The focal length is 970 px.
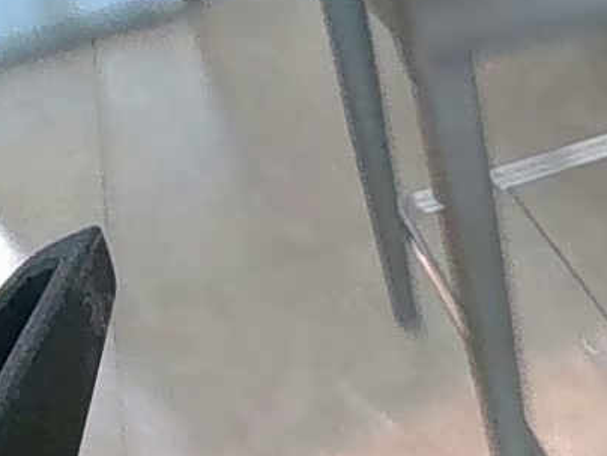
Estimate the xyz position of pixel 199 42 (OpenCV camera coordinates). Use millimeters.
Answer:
(-209, -384, 2096)

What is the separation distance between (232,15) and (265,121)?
531mm

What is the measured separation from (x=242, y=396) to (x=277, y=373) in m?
0.051

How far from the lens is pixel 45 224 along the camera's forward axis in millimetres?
1650

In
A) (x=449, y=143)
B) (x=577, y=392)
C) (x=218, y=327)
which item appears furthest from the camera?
(x=218, y=327)

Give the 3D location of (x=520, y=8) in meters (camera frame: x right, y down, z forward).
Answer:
(0.135, -0.135, 0.593)

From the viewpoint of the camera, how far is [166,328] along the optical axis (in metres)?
1.320

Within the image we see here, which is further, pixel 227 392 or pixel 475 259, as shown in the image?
pixel 227 392

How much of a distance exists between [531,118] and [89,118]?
85.7 centimetres

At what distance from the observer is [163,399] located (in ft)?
3.957

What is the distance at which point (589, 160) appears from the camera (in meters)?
1.353

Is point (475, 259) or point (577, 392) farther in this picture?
point (577, 392)

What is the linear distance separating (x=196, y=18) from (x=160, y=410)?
1.230m

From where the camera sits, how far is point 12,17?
2255mm

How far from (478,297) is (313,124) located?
1009 millimetres

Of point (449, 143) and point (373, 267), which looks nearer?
point (449, 143)

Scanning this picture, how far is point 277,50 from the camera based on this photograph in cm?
197.9

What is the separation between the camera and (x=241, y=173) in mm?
1607

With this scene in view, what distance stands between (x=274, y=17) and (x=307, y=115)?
46.8 centimetres

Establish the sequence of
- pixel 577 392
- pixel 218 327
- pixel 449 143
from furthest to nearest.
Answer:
pixel 218 327, pixel 577 392, pixel 449 143

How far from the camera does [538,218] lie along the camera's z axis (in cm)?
129.7

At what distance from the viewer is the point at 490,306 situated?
28.03 inches

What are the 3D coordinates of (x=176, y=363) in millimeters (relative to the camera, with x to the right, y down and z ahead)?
(-157, 174, 1254)
